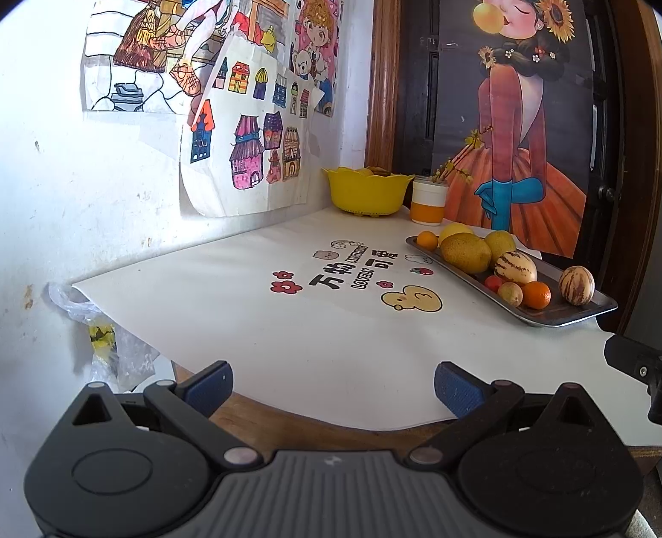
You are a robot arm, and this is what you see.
estimated depth of pixel (124, 355) - 192 mm
pixel (81, 251)-to-pixel (451, 68) depth gap - 622 mm
distant one of pixel (564, 452), pixel (500, 81) - Pixel (500, 81)
camera range to pixel (125, 355) - 193 mm
direct distance pixel (564, 452)–pixel (125, 355) - 253 mm
pixel (466, 342) camera depth - 229 mm
